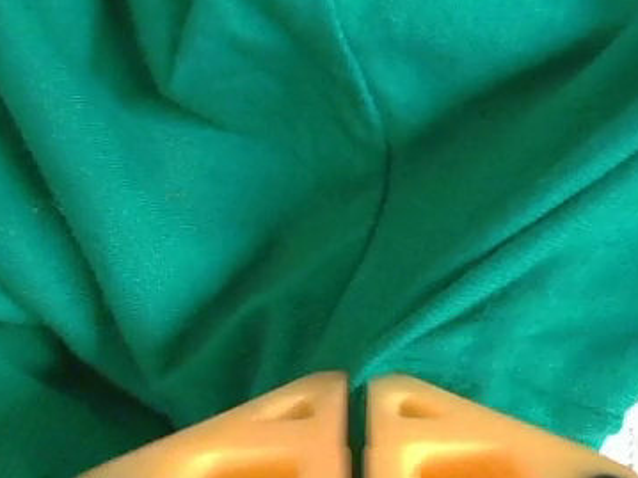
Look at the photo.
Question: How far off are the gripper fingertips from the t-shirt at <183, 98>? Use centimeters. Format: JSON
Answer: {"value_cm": 6.1}

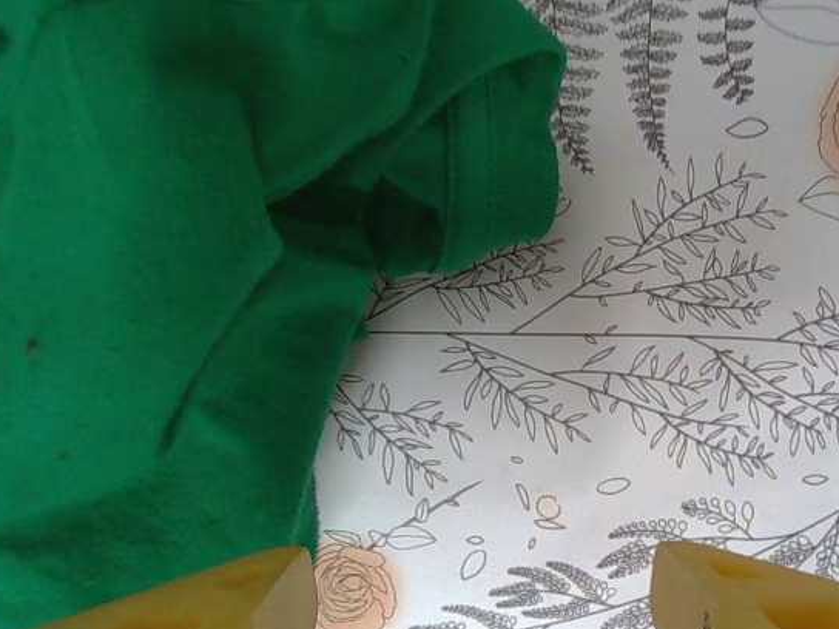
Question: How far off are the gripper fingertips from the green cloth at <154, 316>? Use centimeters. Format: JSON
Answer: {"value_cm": 7.3}

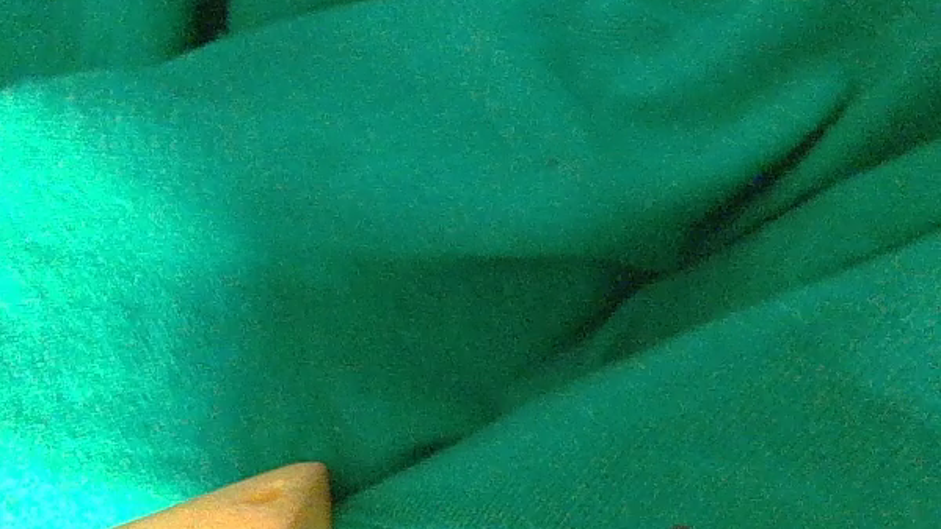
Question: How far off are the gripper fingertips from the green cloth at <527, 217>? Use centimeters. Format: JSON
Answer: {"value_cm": 4.3}

